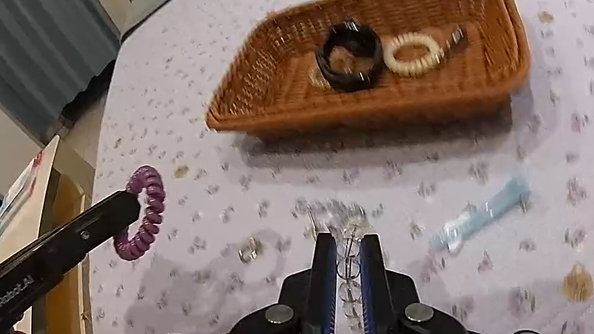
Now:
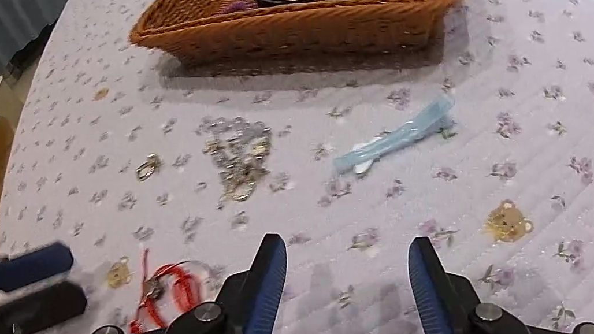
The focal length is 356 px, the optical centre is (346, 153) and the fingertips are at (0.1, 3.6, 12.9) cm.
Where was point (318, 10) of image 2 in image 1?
[400, 101]
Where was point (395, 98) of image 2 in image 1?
[475, 172]
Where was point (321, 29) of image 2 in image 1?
[402, 112]
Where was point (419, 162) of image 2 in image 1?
[503, 235]
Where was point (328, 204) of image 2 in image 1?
[428, 280]
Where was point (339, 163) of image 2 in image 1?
[433, 241]
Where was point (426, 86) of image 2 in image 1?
[502, 157]
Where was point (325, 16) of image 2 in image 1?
[406, 106]
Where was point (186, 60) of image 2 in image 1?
[266, 136]
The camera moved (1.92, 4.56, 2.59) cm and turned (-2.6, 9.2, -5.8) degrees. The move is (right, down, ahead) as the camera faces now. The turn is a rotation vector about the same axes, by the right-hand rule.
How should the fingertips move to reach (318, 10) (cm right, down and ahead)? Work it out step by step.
Same point in image 1: (400, 101)
Lens distortion: too large to triangulate
Estimated depth ≈ 21.3 cm
Right of the camera ≈ -1.8 cm
Down from the camera ≈ -9.1 cm
From the fingertips = (right, down, depth) − fingertips = (-1.8, -9.1, 21.3) − (0.1, 3.6, 12.9) = (-1.9, -12.7, 8.4) cm
Between the fingers? no
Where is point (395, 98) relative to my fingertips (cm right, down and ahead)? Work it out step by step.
Same point in image 1: (475, 172)
Lens distortion: small
Without the rotation = (475, 172) rotated by (2.6, -9.2, 5.8) degrees = (412, 165)
Disparity in y = 165 − 98 = 67 px
Pixels from centre = 165 − 153 = 12 px
Depth = (focal length × move down − pixels from centre × move ahead) ÷ disparity = (356 × 4.56 − 12 × 2.59) ÷ 67 = (1623.36 − 31.08) ÷ 67 = 1592.28 ÷ 67 = 23.8 cm
Right of the camera = (x − centre x) × depth ÷ focal length = (395 − 346) × 23.8 ÷ 356 = 3.3 cm
Down from the camera = (y − centre y) × depth ÷ focal length = (98 − 153) × 23.8 ÷ 356 = -3.7 cm
From the fingertips = (right, down, depth) − fingertips = (3.3, -3.7, 23.8) − (0.1, 3.6, 12.9) = (3.2, -7.3, 10.9) cm
Between the fingers? no
